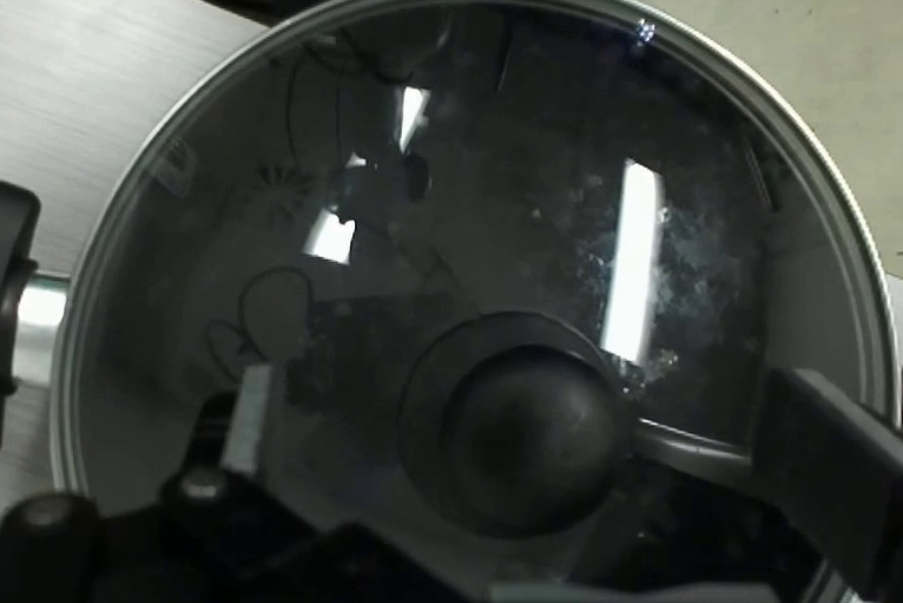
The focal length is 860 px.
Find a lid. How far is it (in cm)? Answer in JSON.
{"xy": [482, 208], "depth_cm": 24.2}
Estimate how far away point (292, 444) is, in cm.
25.5
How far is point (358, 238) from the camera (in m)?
0.246
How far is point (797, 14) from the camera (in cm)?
125.0
